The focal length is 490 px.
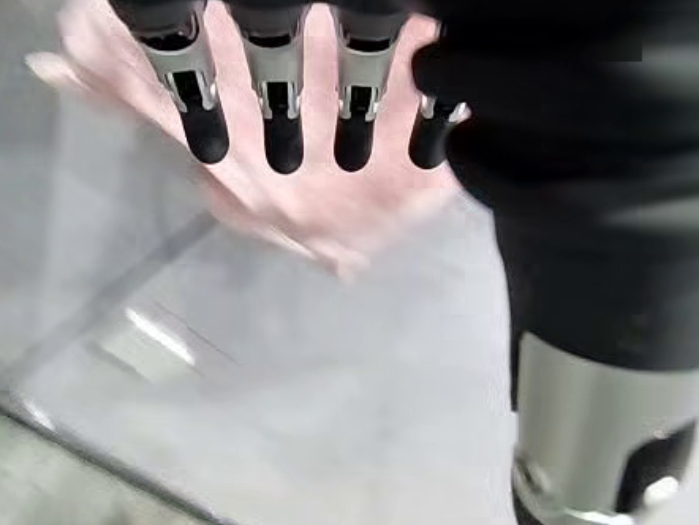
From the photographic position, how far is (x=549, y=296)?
0.076 metres

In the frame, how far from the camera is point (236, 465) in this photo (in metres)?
0.778

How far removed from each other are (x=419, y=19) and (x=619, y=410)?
23.5 centimetres

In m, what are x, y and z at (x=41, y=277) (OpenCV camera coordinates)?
(-0.348, 0.017, 0.559)

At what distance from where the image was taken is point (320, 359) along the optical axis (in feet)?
1.868

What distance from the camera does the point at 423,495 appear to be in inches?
29.21

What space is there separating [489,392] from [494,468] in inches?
6.63

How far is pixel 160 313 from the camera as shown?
1.849 ft

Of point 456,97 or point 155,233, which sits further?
point 155,233

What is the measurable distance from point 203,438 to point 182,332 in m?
0.243

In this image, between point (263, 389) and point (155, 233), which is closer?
point (155, 233)

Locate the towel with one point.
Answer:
(277, 200)

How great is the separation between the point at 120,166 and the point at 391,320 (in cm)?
29.3

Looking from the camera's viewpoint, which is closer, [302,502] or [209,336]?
[209,336]

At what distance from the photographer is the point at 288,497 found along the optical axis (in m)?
0.822

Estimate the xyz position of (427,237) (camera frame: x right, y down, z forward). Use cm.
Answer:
(6.9, -2.2, 43.4)

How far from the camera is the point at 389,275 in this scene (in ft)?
1.543

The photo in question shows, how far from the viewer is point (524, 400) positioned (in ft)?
0.316
